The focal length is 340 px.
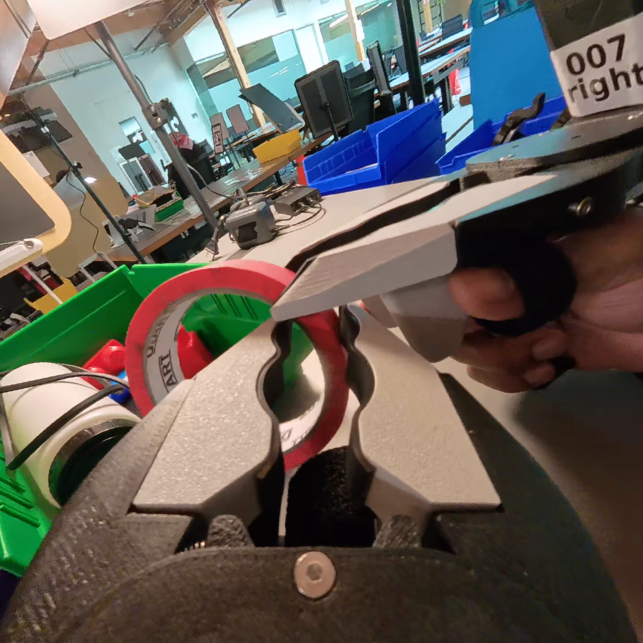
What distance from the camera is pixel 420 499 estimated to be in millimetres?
62

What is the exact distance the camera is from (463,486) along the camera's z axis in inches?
2.52

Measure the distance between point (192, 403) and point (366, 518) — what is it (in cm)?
12.5

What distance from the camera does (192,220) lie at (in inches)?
71.59

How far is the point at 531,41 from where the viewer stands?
62.7cm

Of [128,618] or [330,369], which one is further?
[330,369]

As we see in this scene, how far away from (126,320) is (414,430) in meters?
0.442

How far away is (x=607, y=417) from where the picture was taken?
0.179m

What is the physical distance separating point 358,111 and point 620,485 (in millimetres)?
2738

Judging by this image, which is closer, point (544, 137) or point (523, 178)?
point (523, 178)

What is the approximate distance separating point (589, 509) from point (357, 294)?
14.7cm

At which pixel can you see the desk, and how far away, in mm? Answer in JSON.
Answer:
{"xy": [564, 445], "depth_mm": 175}

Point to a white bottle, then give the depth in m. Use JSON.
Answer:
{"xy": [37, 400], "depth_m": 0.260}

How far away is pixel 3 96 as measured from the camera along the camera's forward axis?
4.582 metres

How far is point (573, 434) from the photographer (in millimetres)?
177

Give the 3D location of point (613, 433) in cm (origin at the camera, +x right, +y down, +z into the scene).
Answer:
(14.8, 5.8, 17.1)

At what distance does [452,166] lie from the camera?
60.5cm

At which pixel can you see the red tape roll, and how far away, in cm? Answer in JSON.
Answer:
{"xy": [233, 288], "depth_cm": 13.5}

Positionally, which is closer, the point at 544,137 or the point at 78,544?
the point at 78,544

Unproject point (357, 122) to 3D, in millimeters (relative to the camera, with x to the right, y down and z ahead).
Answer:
(245, -1368, 2469)
